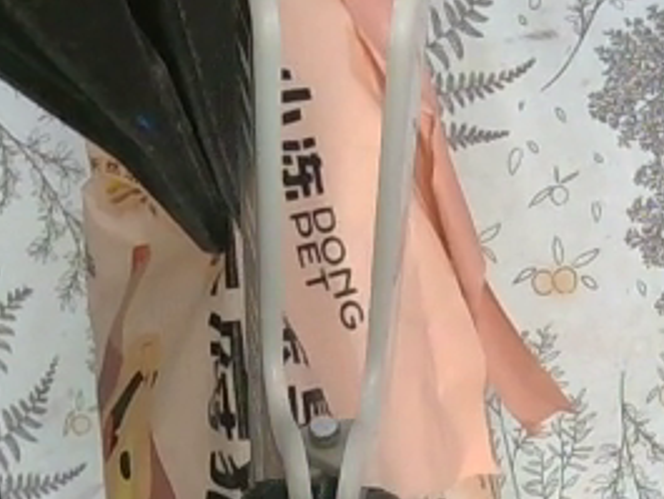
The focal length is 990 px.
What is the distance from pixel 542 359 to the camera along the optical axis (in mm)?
367

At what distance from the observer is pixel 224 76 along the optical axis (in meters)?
0.188

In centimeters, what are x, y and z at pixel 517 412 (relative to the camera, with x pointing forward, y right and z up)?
(35.0, 6.7, -5.9)

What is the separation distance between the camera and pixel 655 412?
14.27 inches

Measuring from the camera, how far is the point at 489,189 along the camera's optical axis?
37.4 cm

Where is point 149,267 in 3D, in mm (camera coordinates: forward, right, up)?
(284, -52, -6)

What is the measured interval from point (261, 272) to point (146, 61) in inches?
2.31

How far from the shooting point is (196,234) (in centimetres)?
21.3

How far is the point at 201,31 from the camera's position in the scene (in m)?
0.178

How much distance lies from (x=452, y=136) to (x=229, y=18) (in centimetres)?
20.5

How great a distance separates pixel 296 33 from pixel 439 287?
75 millimetres

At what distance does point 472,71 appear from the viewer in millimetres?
378

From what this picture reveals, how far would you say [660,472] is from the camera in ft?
1.183

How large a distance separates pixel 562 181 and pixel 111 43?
0.780 ft

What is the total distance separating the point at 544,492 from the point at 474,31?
174mm

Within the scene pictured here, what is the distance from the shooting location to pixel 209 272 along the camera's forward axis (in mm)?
242

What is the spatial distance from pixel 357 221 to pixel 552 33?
15.8 cm

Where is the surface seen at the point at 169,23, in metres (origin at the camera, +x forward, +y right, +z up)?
(0.174, -0.028, 0.038)
